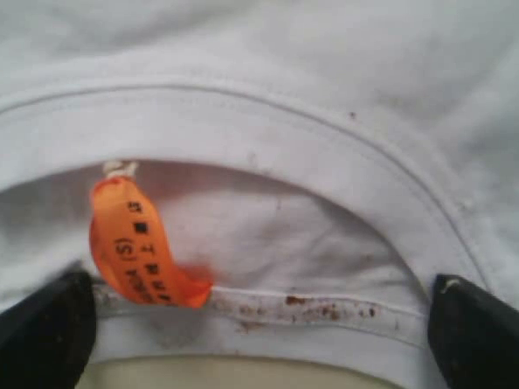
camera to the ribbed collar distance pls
I'd say 0.108 m.
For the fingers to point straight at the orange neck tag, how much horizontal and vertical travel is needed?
Adjust 0.030 m left and 0.028 m up.
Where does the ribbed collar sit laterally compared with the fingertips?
Close to 0.001 m right.
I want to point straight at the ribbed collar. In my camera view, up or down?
It has to go up to point at the ribbed collar.
